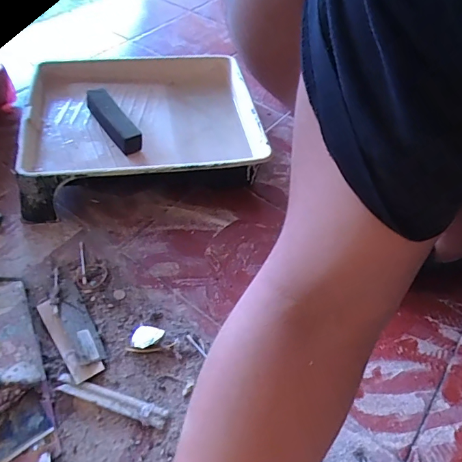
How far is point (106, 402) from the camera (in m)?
0.418
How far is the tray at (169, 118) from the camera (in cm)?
64.7
